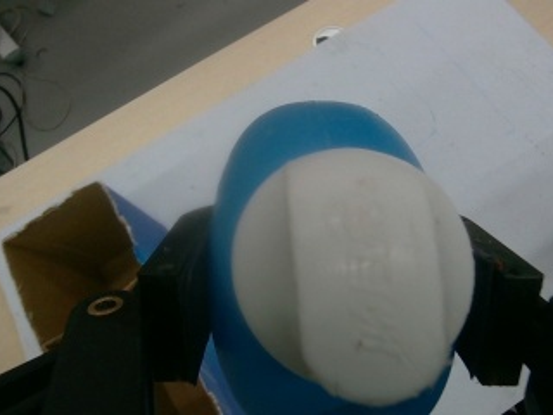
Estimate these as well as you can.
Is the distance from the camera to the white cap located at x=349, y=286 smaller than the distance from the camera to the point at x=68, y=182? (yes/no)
yes
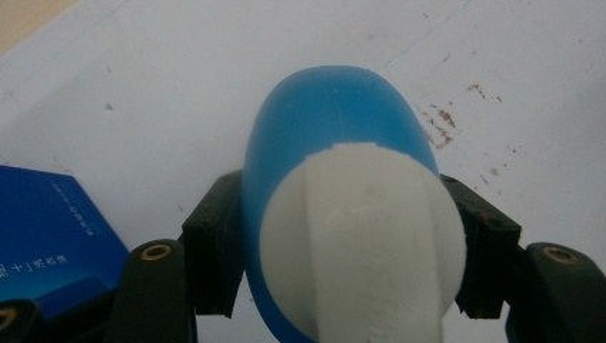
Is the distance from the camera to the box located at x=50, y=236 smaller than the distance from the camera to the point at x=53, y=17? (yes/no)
yes
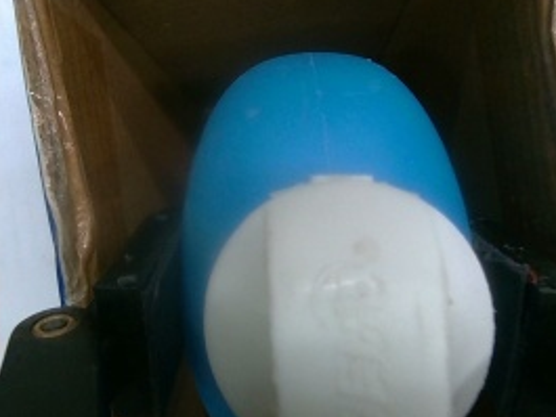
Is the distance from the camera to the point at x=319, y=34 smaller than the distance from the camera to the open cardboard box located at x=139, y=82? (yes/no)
no
